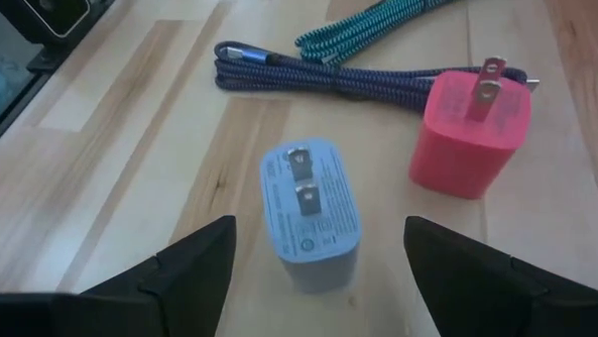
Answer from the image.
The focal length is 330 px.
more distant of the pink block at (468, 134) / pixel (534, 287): the pink block at (468, 134)
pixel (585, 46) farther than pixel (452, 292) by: 101 millimeters
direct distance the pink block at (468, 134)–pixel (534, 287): 65 millimeters
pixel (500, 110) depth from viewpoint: 119 millimeters
